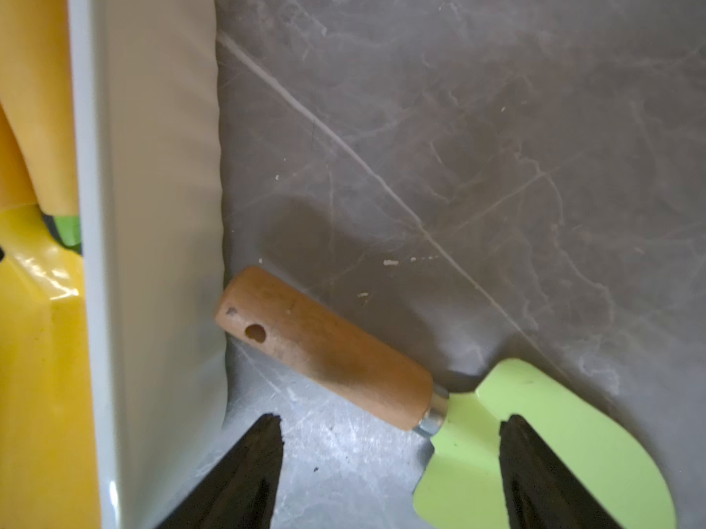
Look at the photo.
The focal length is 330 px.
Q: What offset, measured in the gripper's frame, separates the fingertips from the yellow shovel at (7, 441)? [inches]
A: To get to the yellow shovel at (7, 441): 5.1 inches to the left, 0.8 inches down and 0.4 inches forward.
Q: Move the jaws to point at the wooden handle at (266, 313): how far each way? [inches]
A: Correction is 1.5 inches to the left and 0.8 inches up.
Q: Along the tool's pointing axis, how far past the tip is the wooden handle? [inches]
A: It's 1.0 inches.
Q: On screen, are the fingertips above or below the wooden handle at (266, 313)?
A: The fingertips appear below the wooden handle at (266, 313) in the 2D image.
